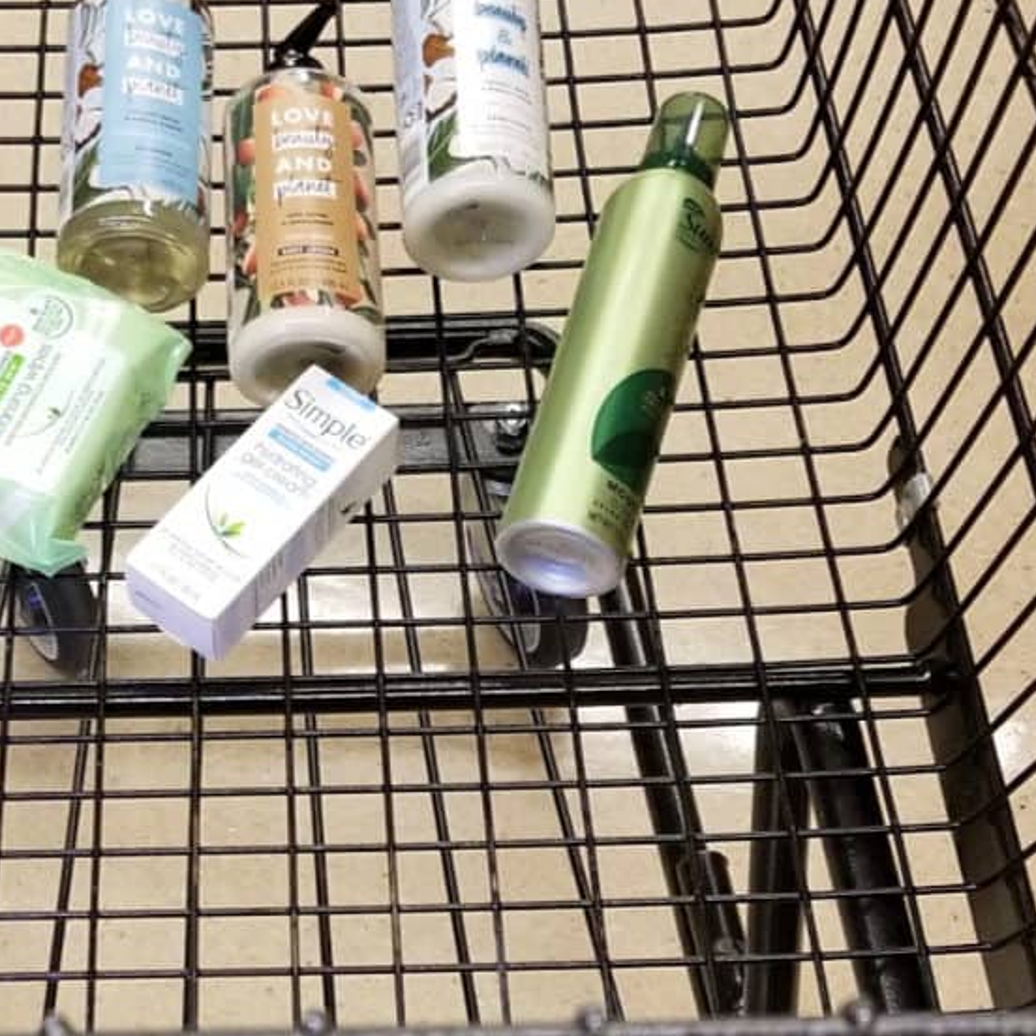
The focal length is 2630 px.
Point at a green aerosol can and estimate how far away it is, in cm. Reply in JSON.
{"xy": [616, 363], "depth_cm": 114.8}
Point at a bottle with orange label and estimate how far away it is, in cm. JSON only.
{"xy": [303, 224], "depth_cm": 117.5}
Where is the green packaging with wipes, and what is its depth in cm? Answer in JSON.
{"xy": [14, 408], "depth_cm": 114.9}
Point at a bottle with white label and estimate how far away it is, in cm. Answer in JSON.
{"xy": [137, 122], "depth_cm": 118.9}
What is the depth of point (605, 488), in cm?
113.5
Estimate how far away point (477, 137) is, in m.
1.177
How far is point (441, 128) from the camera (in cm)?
118.6
